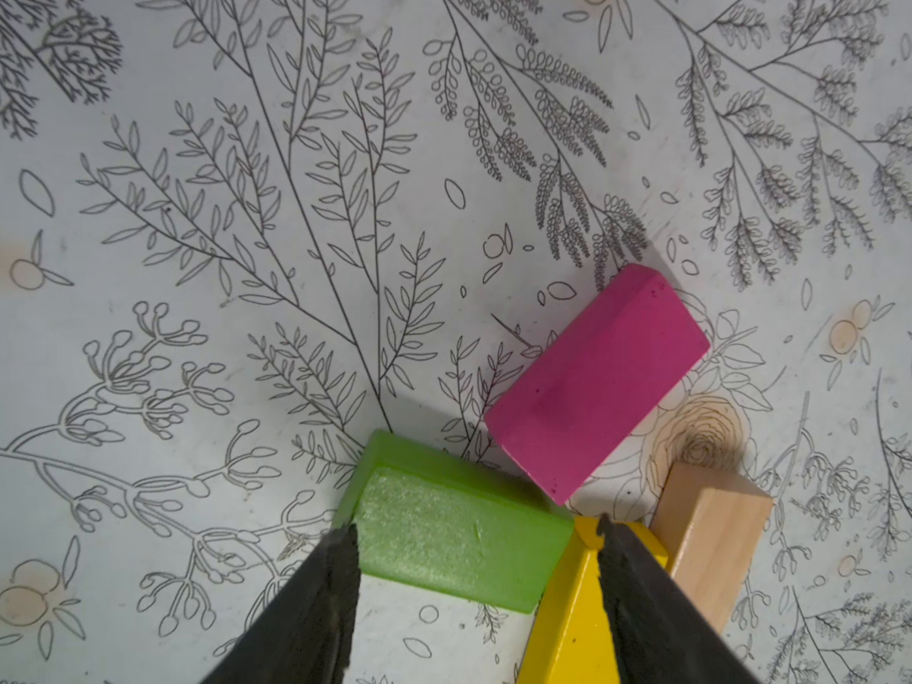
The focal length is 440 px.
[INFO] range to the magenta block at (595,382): 5 inches
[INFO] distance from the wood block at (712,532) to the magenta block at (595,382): 3 inches
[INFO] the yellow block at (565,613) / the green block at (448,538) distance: 2 inches
